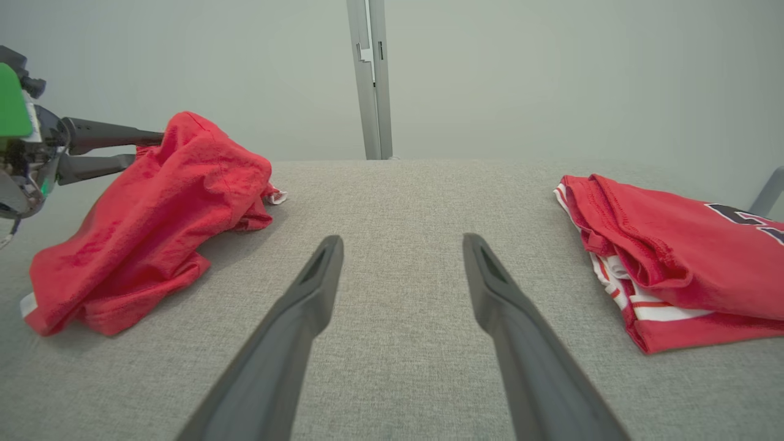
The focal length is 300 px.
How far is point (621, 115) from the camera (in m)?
0.66
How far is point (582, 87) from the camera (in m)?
0.64
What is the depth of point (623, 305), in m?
0.20
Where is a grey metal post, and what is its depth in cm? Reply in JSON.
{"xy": [370, 80], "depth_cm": 68.9}
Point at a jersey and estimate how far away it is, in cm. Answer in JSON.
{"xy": [674, 257], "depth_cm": 18.9}
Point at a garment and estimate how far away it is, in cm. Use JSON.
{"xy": [154, 215], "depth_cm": 21.8}
